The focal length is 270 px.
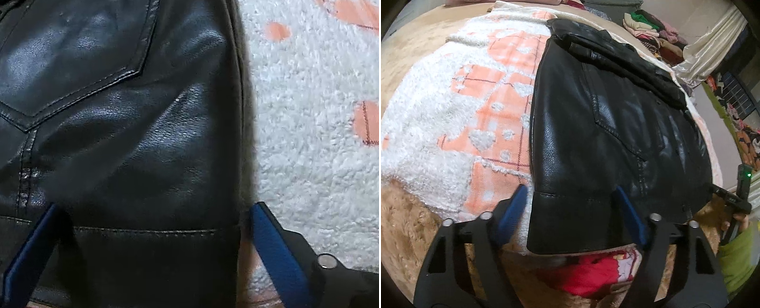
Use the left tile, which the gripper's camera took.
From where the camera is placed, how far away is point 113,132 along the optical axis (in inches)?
4.42

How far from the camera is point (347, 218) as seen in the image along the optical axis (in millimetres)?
99

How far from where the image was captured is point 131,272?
93 mm

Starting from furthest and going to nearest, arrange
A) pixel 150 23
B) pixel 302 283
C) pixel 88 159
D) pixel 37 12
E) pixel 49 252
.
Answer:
pixel 37 12
pixel 150 23
pixel 88 159
pixel 49 252
pixel 302 283

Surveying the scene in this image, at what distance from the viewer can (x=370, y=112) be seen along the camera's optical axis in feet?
0.363

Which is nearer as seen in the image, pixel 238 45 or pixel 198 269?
pixel 198 269

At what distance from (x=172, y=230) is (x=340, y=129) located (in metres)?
0.089

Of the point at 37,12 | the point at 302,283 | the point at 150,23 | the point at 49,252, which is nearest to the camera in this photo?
the point at 302,283

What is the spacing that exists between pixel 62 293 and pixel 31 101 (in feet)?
0.345

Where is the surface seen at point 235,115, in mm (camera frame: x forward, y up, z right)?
(106, 15, 19)

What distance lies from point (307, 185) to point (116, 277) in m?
0.087

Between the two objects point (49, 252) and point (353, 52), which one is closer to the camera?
point (49, 252)

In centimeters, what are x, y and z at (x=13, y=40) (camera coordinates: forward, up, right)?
(16.1, 8.7, -13.4)

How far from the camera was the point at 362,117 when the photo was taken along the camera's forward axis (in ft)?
0.365

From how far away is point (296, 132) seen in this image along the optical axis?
118mm

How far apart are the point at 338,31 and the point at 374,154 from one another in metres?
0.079

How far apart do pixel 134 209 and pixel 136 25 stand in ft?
0.325

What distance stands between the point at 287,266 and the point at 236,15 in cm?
13.9

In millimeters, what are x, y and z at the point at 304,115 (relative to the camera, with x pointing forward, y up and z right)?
(120, 17, 56)

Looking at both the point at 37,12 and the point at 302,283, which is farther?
the point at 37,12

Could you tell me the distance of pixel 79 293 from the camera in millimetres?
94

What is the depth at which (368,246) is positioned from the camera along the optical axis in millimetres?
91

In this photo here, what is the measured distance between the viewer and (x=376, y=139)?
0.346 ft
